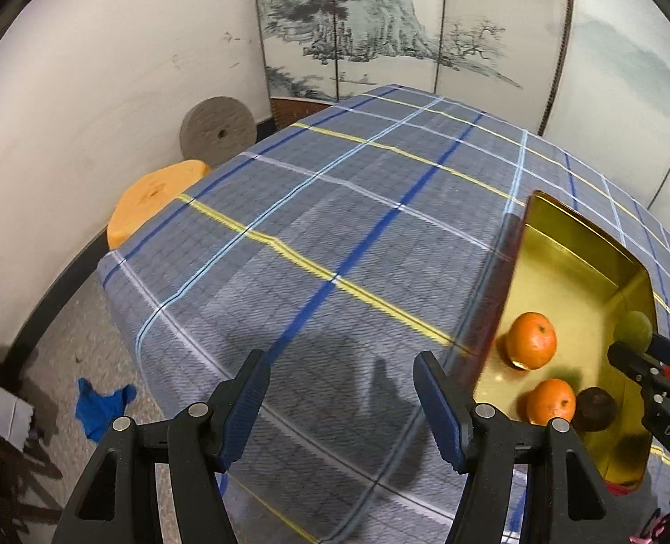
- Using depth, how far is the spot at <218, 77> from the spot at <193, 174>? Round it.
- 99 centimeters
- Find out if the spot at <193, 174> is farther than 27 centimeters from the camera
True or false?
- true
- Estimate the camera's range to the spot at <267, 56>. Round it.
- 121 centimeters
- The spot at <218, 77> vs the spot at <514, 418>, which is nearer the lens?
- the spot at <514, 418>
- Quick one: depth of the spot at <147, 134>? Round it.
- 102 centimeters
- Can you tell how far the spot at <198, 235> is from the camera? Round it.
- 26 centimeters
